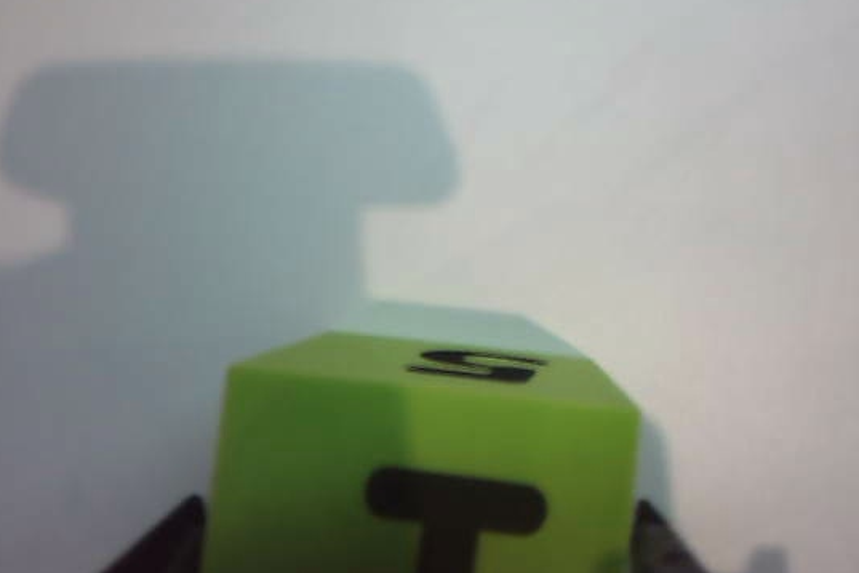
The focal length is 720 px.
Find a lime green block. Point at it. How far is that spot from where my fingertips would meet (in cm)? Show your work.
Where the fingertips would meet: pixel (417, 527), depth ≈ 9.5 cm
Lime green block: pixel (399, 482), depth ≈ 8.2 cm
Ahead = object depth - fingertip depth = 8.2 - 9.5 = -1.3 cm
Right of the fingertips ≈ -0.1 cm
Down from the fingertips ≈ -1.0 cm
Straight-line distance = √(ahead² + right² + down²) = √((-1.3)² + (-0.1)² + (-1.0)²) = 1.6 cm
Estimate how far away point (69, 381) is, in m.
0.137
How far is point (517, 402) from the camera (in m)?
0.083
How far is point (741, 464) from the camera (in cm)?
13.3
